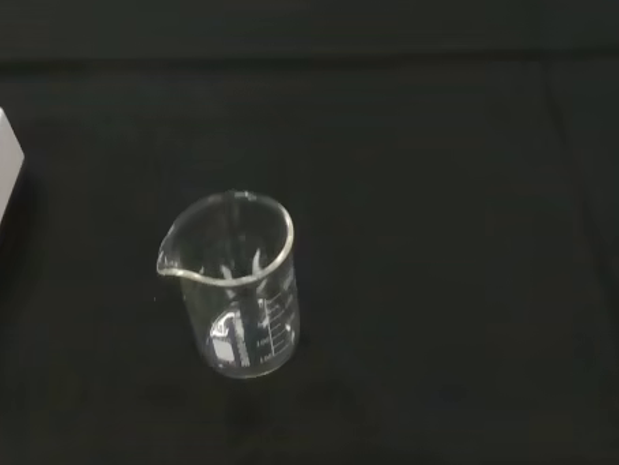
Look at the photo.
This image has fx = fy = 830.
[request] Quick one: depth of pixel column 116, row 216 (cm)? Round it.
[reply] 58cm
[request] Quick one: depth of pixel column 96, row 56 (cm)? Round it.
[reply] 70cm
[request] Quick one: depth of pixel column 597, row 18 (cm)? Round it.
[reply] 71cm
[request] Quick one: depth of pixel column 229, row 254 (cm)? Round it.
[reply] 49cm
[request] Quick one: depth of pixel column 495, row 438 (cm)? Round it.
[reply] 46cm
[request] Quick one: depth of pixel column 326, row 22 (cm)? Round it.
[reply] 72cm
